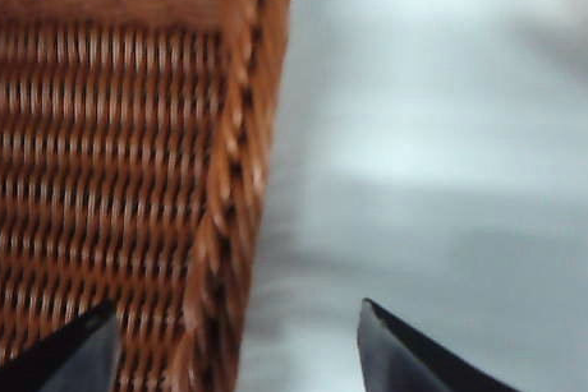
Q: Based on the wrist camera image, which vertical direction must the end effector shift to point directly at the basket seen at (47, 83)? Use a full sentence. From the wrist cam's viewpoint, getting the tool on the basket means going up.
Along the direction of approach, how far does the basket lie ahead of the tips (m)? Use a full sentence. The approach depth from the fingertips to the basket is about 0.130 meters.
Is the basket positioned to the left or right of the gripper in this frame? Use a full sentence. To bring the tool in line with the basket, nudge it left.
